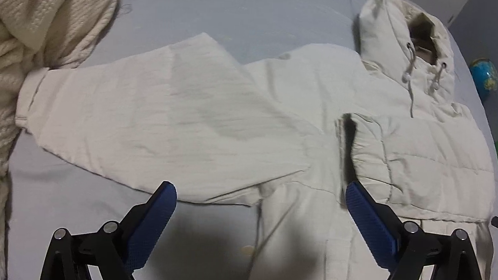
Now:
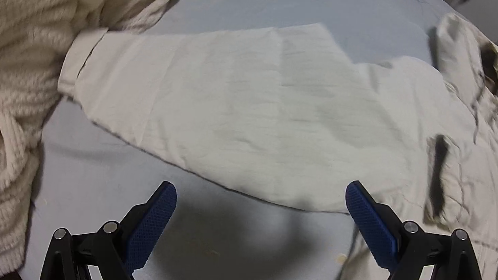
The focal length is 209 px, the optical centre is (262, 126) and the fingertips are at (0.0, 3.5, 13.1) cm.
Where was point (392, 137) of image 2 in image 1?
[281, 126]
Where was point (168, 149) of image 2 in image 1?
[91, 162]
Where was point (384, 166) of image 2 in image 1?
[272, 154]
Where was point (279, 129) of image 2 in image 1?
[168, 133]
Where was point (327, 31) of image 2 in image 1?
[210, 38]
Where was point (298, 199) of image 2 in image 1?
[189, 194]
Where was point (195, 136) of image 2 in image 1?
[108, 148]
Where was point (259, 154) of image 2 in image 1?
[153, 157]
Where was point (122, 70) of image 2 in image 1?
[60, 102]
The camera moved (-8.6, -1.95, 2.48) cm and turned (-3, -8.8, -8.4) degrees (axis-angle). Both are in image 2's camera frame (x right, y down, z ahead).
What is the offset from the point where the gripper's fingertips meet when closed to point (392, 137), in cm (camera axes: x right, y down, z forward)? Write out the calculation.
Same point in image 1: (281, 126)
Lens distortion: too large to triangulate
Depth by eye: about 19.3 cm
Right of the camera: about 14.0 cm
Down from the camera: about 1.2 cm
Offset = (right, down, depth) - fingertips = (14.0, 1.2, 19.3) - (0.0, 3.5, 13.1) = (14.0, -2.3, 6.2) cm
Would closing now pinch that exact spot? no
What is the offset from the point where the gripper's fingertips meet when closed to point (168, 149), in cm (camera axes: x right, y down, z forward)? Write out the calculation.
Same point in image 1: (91, 162)
Lens distortion: too large to triangulate
Depth by eye: about 20.7 cm
Right of the camera: about -9.9 cm
Down from the camera: about 2.5 cm
Offset = (right, down, depth) - fingertips = (-9.9, 2.5, 20.7) - (0.0, 3.5, 13.1) = (-9.9, -1.0, 7.6) cm
Would closing now pinch that exact spot? no
